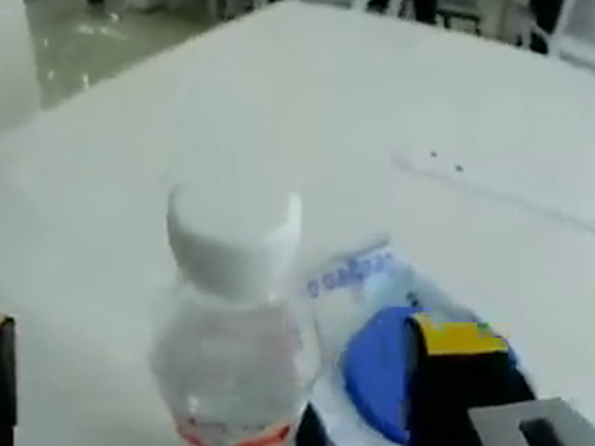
The camera sees the spot at pixel x=58, y=443 at a depth of 0.183 meters.
The real-world distance between the spot at pixel x=424, y=97 and the spot at pixel x=84, y=348 is approximately 0.509 meters.
Behind the spot at pixel x=424, y=97, at a greater camera distance, sits the spot at pixel x=507, y=22, by 1.758 meters.
The camera is separated from the spot at pixel x=414, y=43 by 0.730 meters.
From the spot at pixel x=180, y=219 to the spot at pixel x=58, y=443 it is 0.194 meters.
